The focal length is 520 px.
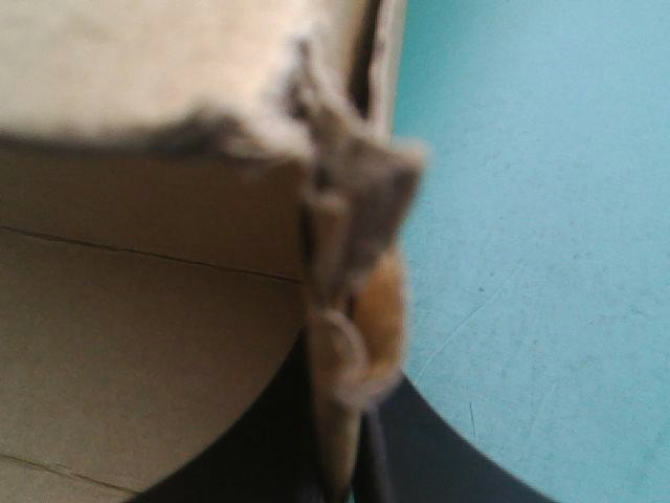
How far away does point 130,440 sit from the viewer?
0.716 feet

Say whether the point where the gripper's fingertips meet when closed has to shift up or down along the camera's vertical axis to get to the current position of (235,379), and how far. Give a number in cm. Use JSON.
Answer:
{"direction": "down", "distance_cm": 3.5}

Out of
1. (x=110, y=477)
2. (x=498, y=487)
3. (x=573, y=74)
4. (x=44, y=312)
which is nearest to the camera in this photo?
(x=498, y=487)

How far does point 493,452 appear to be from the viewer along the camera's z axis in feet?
0.678

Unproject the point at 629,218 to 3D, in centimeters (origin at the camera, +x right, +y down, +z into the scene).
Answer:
(14.0, -0.4, 24.8)

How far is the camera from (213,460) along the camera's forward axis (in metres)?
0.068

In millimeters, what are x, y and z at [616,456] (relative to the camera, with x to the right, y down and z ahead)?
(110, 89, 203)

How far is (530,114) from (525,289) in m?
0.100

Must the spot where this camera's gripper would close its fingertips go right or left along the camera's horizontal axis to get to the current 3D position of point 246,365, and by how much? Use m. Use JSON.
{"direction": "left", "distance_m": 0.040}

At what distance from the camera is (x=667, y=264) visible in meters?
0.236

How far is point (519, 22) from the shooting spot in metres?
0.308

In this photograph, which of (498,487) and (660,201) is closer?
(498,487)

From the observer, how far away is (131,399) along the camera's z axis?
225mm

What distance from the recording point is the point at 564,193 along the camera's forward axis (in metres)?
0.257

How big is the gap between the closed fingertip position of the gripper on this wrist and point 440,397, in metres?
0.111

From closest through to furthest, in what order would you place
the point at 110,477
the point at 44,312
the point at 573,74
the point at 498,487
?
the point at 498,487
the point at 110,477
the point at 44,312
the point at 573,74

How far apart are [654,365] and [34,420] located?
0.263 metres

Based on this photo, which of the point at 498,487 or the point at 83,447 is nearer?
the point at 498,487

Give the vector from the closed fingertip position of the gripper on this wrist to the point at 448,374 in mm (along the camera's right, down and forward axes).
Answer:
(48, 31, 99)

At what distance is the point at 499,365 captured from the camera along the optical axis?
0.728 feet

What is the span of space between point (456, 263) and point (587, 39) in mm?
162

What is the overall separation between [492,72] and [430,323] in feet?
0.497

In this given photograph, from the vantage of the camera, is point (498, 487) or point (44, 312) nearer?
point (498, 487)

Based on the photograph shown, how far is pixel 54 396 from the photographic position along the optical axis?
0.746ft

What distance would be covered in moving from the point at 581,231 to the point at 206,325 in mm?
181

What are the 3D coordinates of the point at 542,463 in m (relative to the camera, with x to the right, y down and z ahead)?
(0.082, 0.092, 0.204)

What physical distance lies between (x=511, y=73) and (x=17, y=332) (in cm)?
28.5
